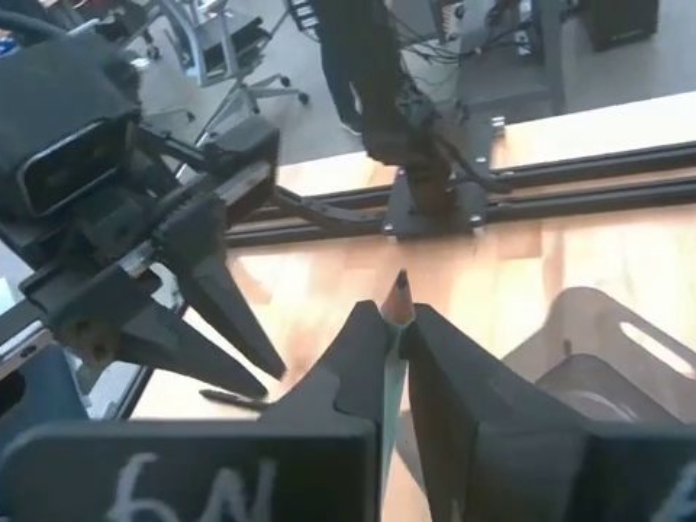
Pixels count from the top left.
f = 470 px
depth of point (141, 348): 18.0 cm
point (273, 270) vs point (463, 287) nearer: point (463, 287)
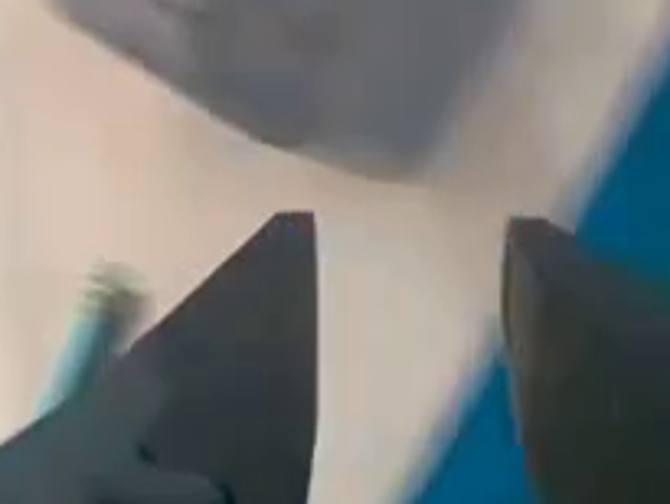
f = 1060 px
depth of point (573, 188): 37.1 cm
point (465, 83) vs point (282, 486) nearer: point (282, 486)
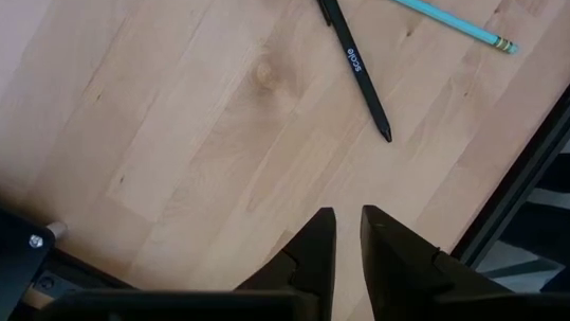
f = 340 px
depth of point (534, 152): 28.5 cm
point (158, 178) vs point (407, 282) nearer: point (407, 282)
